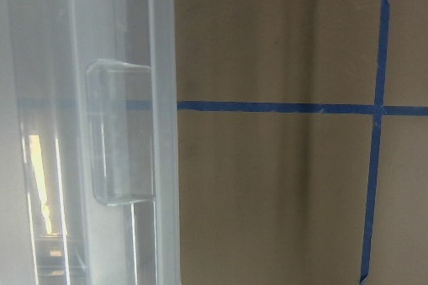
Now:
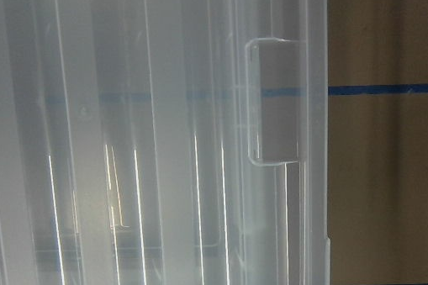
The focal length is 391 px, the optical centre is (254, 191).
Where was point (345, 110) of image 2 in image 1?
[252, 128]
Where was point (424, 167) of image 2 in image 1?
[334, 191]
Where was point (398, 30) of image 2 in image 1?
[310, 46]
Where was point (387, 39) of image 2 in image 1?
[298, 55]
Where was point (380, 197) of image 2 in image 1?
[288, 220]
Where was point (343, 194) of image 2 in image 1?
[250, 215]
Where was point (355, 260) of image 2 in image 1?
[262, 283]
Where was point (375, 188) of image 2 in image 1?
[283, 210]
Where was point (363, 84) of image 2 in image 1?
[272, 101]
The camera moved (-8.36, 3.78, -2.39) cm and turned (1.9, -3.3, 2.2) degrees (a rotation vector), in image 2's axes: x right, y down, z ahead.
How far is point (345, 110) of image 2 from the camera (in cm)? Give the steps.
Match in image 1: (252, 128)
Lens distortion: small
With the camera's turn undone = (252, 128) rotated by (-1.9, 3.3, -2.2) degrees = (272, 141)
Disparity in x = 272 − 345 = -73 px
Pixels from centre = 272 − 254 = 18 px
Depth = (focal length × move right − pixels from centre × move ahead) ÷ disparity = (391 × (-8.36) − 18 × (-2.39)) ÷ (-73) = (-3268.76 − (-43.02)) ÷ (-73) = -3225.74 ÷ (-73) = 44.2 cm
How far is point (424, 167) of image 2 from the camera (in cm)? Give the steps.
Match in image 1: (334, 191)
Lens distortion: small
With the camera's turn undone = (334, 191) rotated by (-1.9, 3.3, -2.2) degrees = (358, 201)
Disparity in x = 358 − 424 = -66 px
Pixels from centre = 358 − 254 = 104 px
Depth = (focal length × move right − pixels from centre × move ahead) ÷ disparity = (391 × (-8.36) − 104 × (-2.39)) ÷ (-66) = (-3268.76 − (-248.56)) ÷ (-66) = -3020.2 ÷ (-66) = 45.8 cm
